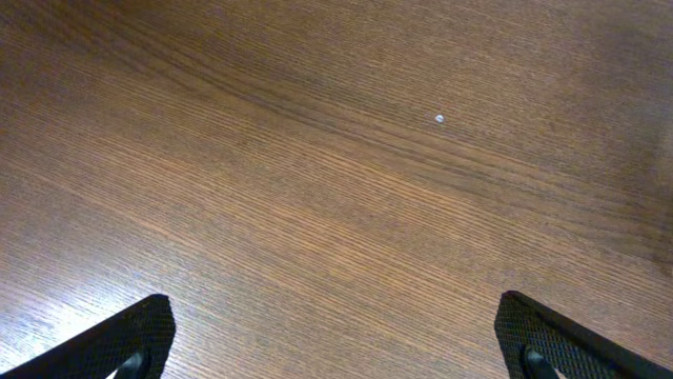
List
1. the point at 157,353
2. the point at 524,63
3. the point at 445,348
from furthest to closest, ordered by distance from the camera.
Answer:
the point at 524,63, the point at 445,348, the point at 157,353

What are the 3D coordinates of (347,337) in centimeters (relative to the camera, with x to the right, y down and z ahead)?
(0.7, 9.3, 21.6)

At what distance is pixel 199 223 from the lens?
0.24m

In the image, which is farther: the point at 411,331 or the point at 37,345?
the point at 37,345

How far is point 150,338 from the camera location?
8.4 cm

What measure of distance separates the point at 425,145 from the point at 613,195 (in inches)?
4.78

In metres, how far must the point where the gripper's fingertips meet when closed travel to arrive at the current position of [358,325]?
0.13

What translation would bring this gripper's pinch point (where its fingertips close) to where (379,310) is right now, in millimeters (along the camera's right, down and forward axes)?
(28, 42, 121)

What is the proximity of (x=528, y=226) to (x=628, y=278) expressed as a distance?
6.4cm

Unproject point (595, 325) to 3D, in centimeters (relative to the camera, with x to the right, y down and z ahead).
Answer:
(15.6, 8.1, 20.3)

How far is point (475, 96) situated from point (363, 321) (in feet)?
0.55

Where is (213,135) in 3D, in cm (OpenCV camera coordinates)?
(-8.9, -4.0, 24.8)

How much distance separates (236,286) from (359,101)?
15.2 cm

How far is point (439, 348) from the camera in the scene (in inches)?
8.25

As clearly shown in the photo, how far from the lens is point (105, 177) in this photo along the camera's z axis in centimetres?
25.1

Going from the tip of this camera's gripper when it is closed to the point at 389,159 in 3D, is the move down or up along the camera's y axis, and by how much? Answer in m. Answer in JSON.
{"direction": "up", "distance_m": 0.055}

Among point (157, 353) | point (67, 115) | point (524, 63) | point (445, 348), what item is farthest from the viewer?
point (67, 115)

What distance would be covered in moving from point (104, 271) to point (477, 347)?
0.26 metres

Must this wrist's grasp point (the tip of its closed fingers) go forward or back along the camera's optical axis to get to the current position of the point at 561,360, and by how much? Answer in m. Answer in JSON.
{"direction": "back", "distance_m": 0.026}

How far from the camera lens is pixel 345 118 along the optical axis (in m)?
0.24

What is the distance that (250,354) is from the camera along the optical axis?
22.0 cm

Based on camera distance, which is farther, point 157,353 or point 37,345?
point 37,345

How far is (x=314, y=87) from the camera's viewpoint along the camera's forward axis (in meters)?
0.25

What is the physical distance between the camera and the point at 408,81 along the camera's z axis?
239 mm

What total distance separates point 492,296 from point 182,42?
0.941ft

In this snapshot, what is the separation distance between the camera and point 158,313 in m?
0.09

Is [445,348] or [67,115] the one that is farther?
[67,115]
